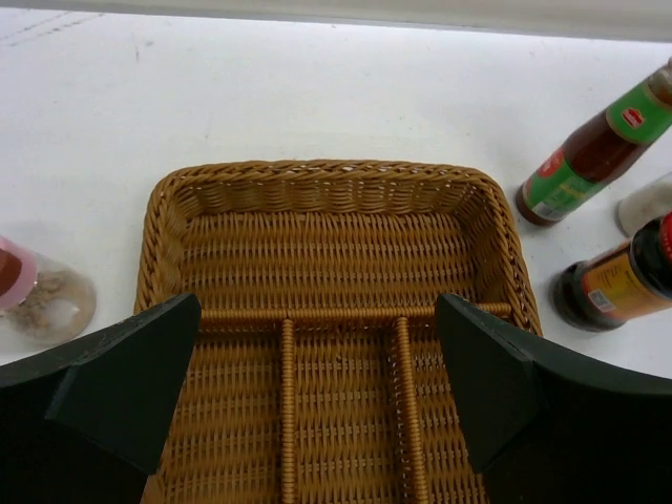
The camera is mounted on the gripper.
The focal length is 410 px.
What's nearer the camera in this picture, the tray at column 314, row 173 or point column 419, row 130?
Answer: That would be the tray at column 314, row 173.
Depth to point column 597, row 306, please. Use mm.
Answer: Estimated at 334 millimetres.
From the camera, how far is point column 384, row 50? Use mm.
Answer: Roughly 485 millimetres.
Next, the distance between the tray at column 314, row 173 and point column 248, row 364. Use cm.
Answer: Best guess: 16 centimetres.
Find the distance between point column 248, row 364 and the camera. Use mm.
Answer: Around 326 millimetres.
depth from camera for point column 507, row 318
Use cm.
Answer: Estimated at 32 centimetres.
